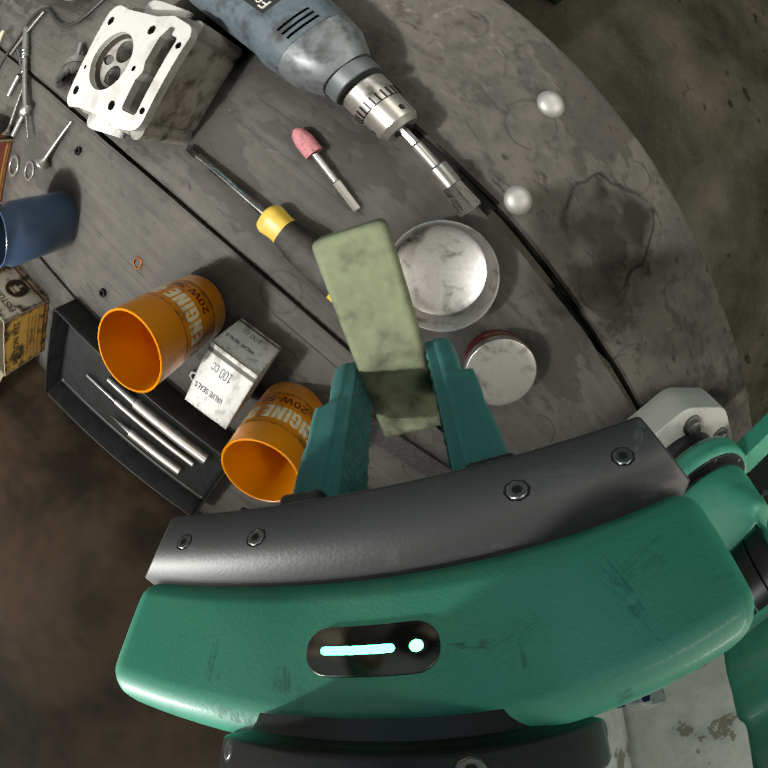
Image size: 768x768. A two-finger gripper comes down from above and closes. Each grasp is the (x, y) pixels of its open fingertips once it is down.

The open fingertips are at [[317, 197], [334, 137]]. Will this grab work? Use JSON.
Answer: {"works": false, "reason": "slips"}

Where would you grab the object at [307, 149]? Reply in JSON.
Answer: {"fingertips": [[313, 179], [342, 159]]}

